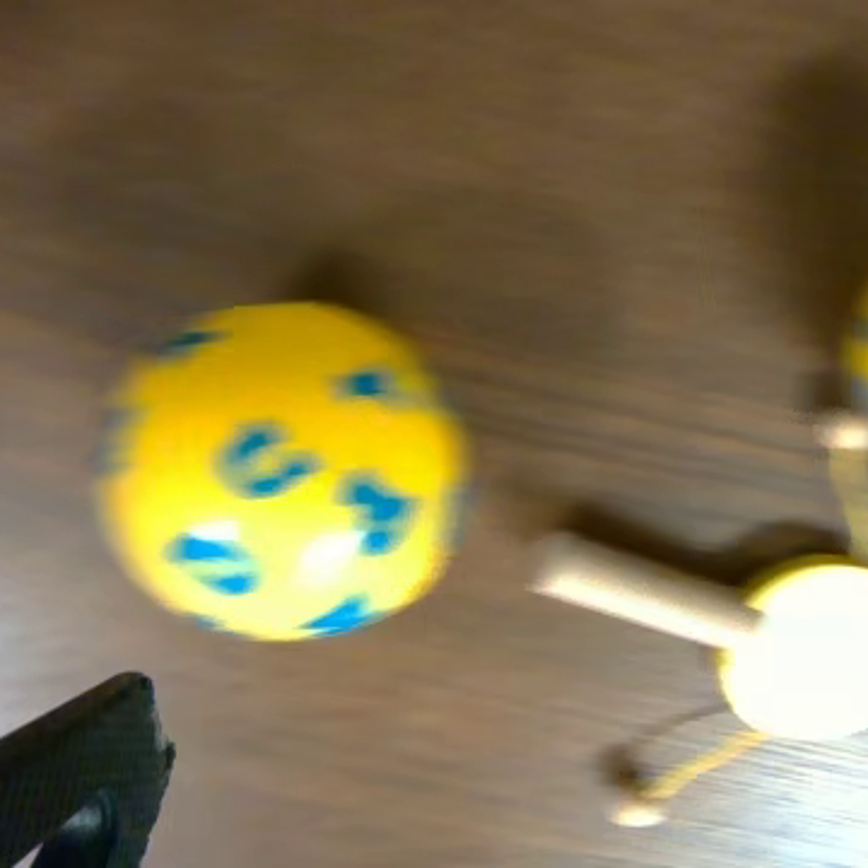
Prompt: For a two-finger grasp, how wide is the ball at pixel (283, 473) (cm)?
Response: 6.3 cm

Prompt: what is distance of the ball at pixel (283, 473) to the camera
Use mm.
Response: 125 mm

